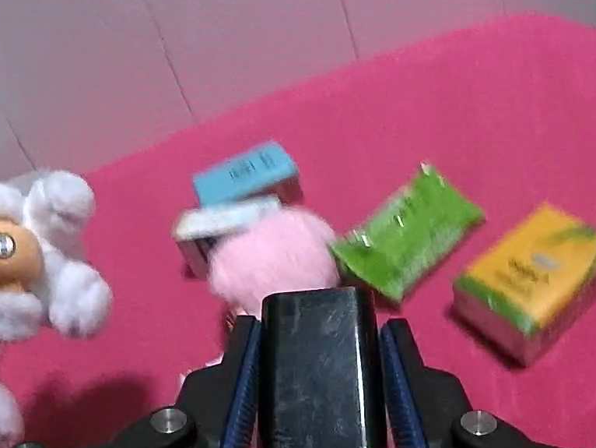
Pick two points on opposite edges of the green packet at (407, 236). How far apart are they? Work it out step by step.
Actual span ≈ 4.5 cm
Edges: (379, 208), (436, 266)
Apparent span = √((436 − 379)² + (266 − 208)²) = 81 px
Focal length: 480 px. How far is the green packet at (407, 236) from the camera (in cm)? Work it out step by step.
Distance from the camera = focal length × actual span ÷ apparent span = 480 × 4.5 ÷ 81 = 26.7 cm
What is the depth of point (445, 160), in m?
0.339
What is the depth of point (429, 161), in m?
0.343
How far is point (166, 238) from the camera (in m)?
0.356
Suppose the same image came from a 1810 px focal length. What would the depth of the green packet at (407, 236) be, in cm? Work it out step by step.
Distance from the camera = focal length × actual span ÷ apparent span = 1810 × 4.5 ÷ 81 = 100.6 cm
